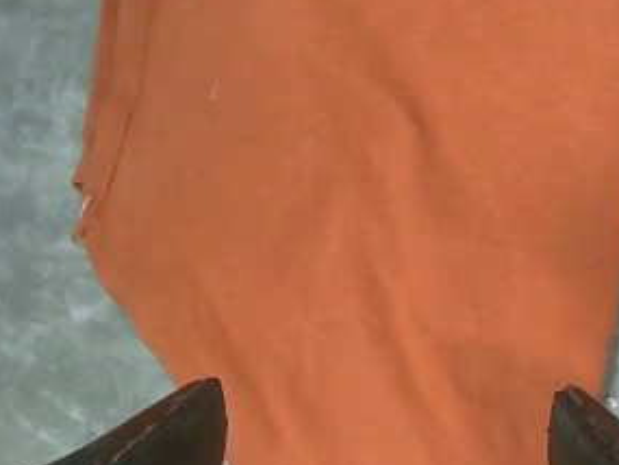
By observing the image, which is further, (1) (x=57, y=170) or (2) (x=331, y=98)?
(1) (x=57, y=170)

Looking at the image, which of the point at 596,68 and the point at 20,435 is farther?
the point at 20,435

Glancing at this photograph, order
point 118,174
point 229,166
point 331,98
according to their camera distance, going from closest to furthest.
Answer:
1. point 331,98
2. point 229,166
3. point 118,174

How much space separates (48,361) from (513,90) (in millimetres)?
200

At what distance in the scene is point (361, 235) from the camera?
0.236 meters

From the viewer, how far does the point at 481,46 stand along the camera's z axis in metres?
0.209

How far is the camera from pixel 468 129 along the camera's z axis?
214 mm

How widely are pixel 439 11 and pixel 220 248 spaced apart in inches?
3.79

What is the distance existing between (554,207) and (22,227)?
0.191 meters

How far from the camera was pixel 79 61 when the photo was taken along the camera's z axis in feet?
0.927

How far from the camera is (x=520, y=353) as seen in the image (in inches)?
8.55

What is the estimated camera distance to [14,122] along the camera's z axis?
30.3 centimetres

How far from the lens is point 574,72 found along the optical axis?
0.197m

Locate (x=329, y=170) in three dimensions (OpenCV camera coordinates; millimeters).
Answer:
(6, -17, 237)

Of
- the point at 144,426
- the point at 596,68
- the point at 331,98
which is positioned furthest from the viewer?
the point at 331,98

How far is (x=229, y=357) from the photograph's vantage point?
269 mm

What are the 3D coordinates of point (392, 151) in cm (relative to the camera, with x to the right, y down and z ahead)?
(2.2, -2.1, 22.6)

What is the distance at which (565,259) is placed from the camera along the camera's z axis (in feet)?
0.679

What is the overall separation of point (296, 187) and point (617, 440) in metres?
0.147

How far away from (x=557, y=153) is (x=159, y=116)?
121mm

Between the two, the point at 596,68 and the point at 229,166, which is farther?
the point at 229,166

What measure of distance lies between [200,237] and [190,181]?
0.056 ft

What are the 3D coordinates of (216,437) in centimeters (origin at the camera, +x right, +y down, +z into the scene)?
(-1.5, 3.4, 14.2)
